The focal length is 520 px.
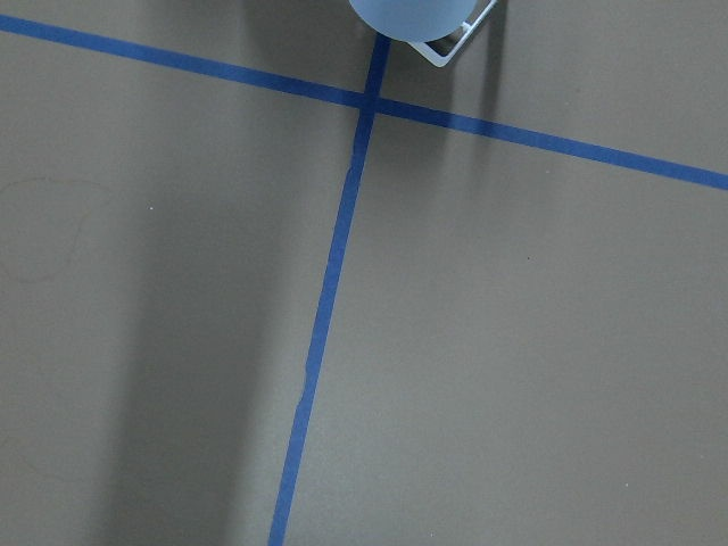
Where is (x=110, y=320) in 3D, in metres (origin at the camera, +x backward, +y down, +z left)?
(-0.346, 0.032, 0.167)

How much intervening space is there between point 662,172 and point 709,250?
0.204 feet

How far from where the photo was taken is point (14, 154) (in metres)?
0.339

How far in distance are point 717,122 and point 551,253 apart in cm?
14.1

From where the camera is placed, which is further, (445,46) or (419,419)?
(419,419)

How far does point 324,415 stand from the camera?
35.1 centimetres

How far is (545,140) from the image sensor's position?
346 millimetres

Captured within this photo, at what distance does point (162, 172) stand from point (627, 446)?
0.361 meters

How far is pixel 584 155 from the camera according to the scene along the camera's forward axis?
0.347m

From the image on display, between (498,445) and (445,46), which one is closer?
(445,46)

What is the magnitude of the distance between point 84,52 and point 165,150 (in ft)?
0.265

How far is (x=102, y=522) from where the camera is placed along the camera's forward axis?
1.153 ft

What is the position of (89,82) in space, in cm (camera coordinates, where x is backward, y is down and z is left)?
(-33.8, -12.2, 17.8)

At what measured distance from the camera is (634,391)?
1.165 feet

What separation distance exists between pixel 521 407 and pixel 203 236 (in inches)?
9.50

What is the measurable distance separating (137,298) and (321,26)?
21.4 cm

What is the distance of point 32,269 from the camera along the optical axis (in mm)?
343

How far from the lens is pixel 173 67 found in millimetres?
339

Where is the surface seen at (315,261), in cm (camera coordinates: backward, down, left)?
(-34.7, -0.7, 3.2)

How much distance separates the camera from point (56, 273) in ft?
1.126
